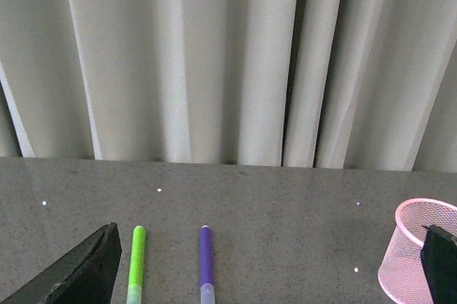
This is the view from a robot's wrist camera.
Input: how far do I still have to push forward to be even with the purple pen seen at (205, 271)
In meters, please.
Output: around 0.239 meters
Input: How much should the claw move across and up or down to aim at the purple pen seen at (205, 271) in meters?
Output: left: 0.042 meters, down: 0.263 meters
